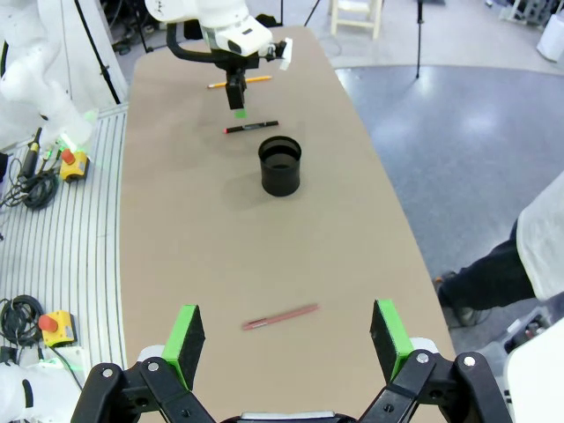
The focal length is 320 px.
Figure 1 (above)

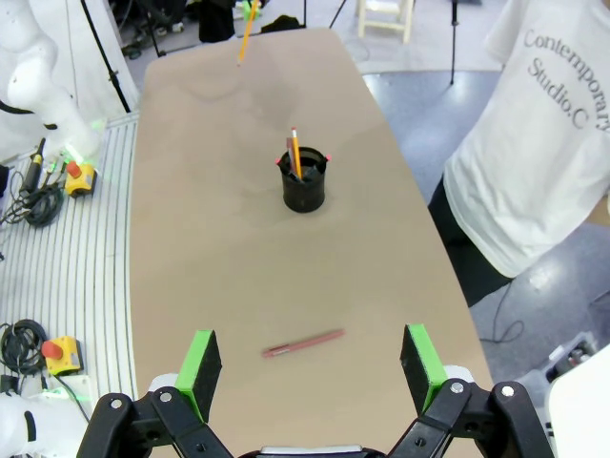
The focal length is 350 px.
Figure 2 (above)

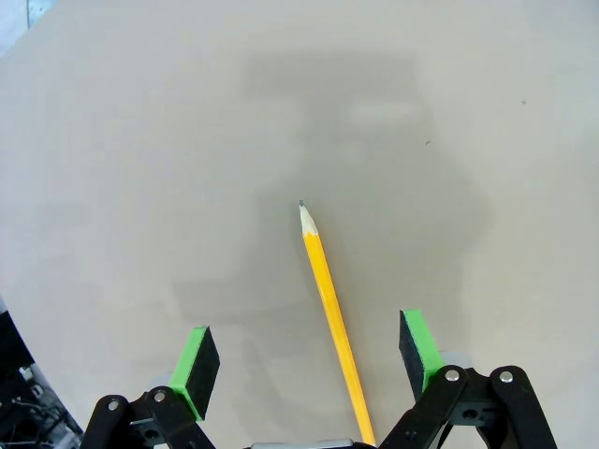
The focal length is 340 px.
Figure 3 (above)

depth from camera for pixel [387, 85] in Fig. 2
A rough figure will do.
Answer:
Roughly 2.2 m.
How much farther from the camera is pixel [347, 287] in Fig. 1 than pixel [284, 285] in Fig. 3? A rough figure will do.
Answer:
0.4 m.
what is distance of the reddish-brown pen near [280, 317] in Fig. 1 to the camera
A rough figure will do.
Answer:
Roughly 0.5 m.
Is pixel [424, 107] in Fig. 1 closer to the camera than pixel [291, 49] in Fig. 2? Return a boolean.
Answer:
False
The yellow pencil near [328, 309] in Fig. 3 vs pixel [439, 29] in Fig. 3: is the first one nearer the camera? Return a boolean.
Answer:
False
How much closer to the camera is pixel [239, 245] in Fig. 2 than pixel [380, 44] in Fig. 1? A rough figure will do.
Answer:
1.8 m.
